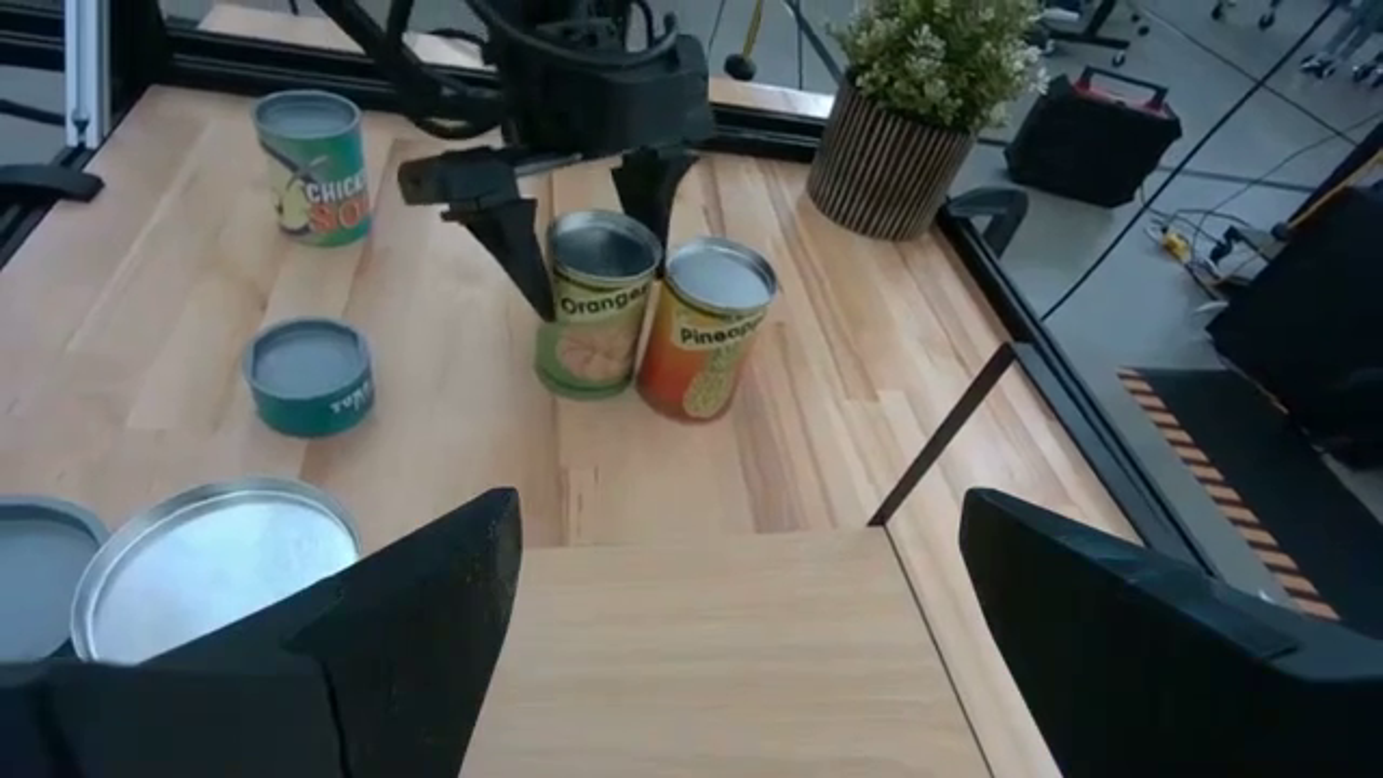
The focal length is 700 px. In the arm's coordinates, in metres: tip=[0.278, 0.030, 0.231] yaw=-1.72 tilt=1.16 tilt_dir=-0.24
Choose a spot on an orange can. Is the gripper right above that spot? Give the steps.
Orange can: pixel (703, 331)
Spot straight below the gripper: below the picture
Offset right in the picture: about 0.034 m
Offset up in the picture: about 0.252 m
Picture right, in the arm's axes = (cos(yaw), sin(yaw)) = (cos(-1.72), sin(-1.72)) = (-0.149, -0.989)
Picture up, in the arm's axes = (-sin(yaw), cos(yaw)) = (0.989, -0.149)
Move = offset right * picture right + offset up * picture up = 0.034 * (-0.149, -0.989) + 0.252 * (0.989, -0.149) = (0.244, -0.071) m
New position = tip + move = (0.278, 0.030) + (0.244, -0.071) = (0.522, -0.041) m
Distance to move = sqrt(0.244^2 + (-0.071)^2) = 0.254 m
Lined up (within 0.02 m)? 0.254 >= 0.02, so no
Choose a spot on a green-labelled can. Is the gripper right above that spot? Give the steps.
Green-labelled can: pixel (595, 305)
Spot straight below the gripper: below the picture
Offset right in the picture: about -0.030 m
Offset up in the picture: about 0.264 m
Picture right, in the arm's axes = (cos(yaw), sin(yaw)) = (cos(-1.72), sin(-1.72)) = (-0.149, -0.989)
Picture up, in the arm's axes = (-sin(yaw), cos(yaw)) = (0.989, -0.149)
Move = offset right * picture right + offset up * picture up = -0.030 * (-0.149, -0.989) + 0.264 * (0.989, -0.149) = (0.266, -0.010) m
New position = tip + move = (0.278, 0.030) + (0.266, -0.010) = (0.544, 0.020) m
Distance to move = sqrt(0.266^2 + (-0.010)^2) = 0.266 m
Lined up (within 0.02 m)? 0.266 >= 0.02, so no
